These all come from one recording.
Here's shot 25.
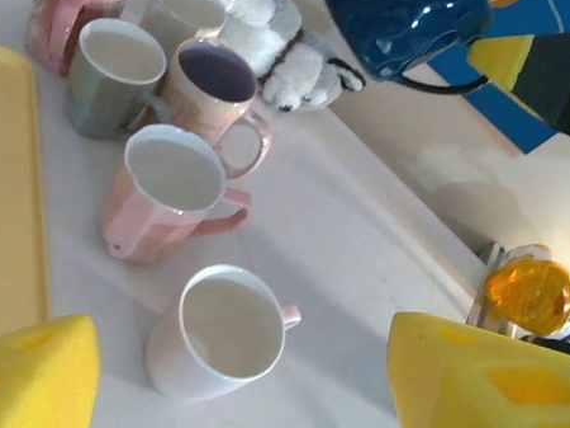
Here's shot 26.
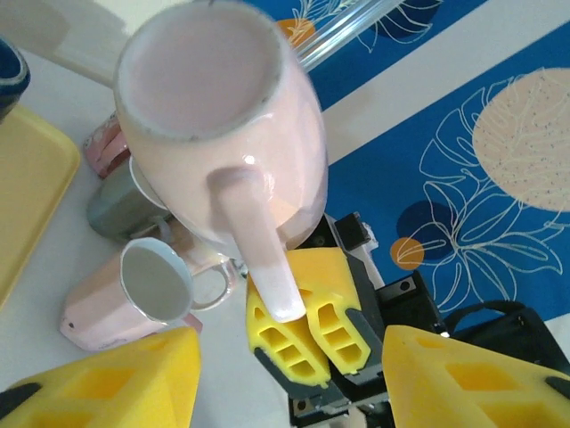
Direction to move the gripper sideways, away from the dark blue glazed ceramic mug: right.
